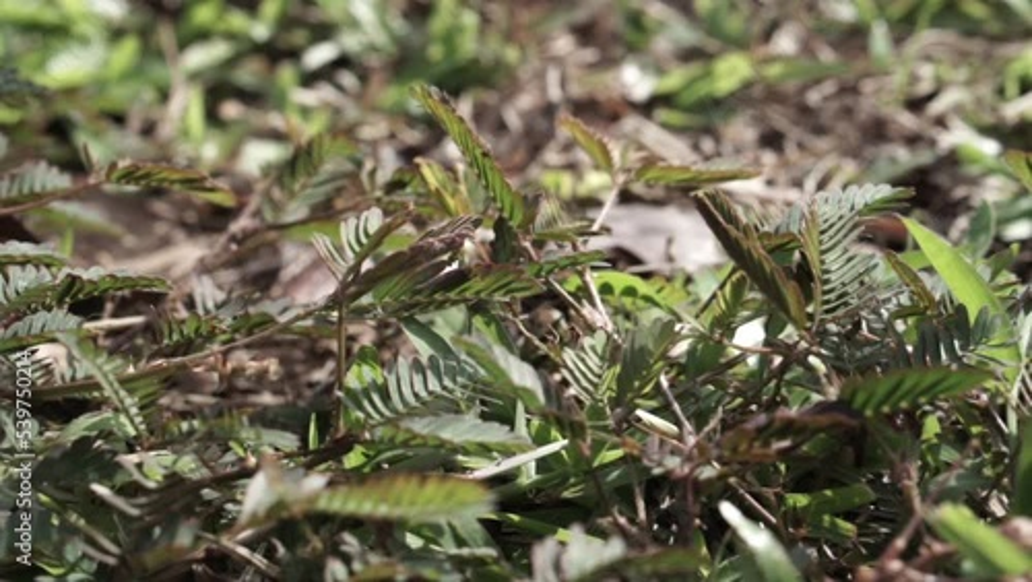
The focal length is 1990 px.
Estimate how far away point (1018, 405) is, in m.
0.456
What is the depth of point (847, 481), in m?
0.466
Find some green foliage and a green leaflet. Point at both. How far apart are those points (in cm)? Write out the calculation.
Green foliage: pixel (475, 155), depth: about 49.7 cm
Green leaflet: pixel (407, 498), depth: about 40.4 cm
Gap across the image: about 7.7 cm
Depth gap = 49.7 - 40.4 = 9.3 cm
Total distance = sqrt(gap across the image^2 + depth gap^2) = sqrt(7.7^2 + 9.3^2) = 12.1 cm
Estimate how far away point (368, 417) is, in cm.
45.2
